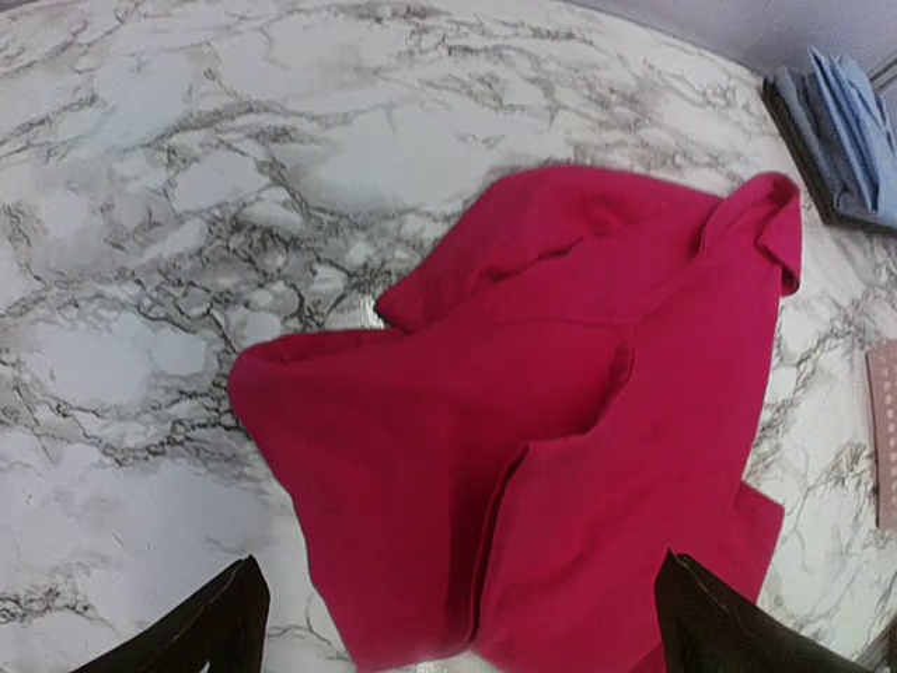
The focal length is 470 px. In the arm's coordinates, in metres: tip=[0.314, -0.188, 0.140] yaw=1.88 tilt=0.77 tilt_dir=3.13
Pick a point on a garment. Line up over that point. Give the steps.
Garment: at (494, 461)
Going straight down, the gripper lands at: (392, 539)
Error right in the picture ≈ 0.039 m
Error up in the picture ≈ 0.033 m
Picture right, in the arm's axes = (cos(yaw), sin(yaw)) = (cos(1.88), sin(1.88)) = (-0.304, 0.953)
Picture up, in the arm's axes = (-sin(yaw), cos(yaw)) = (-0.953, -0.304)
Move = error right × picture right + error up × picture up = 0.039 × (-0.304, 0.953) + 0.033 × (-0.953, -0.304) = (-0.043, 0.027) m
New position = tip + move = (0.314, -0.188) + (-0.043, 0.027) = (0.271, -0.161) m
Distance to move = √((-0.043)² + 0.027²) = 0.051 m
Lined up already (within 0.02 m)? 0.051 ≥ 0.02, so no
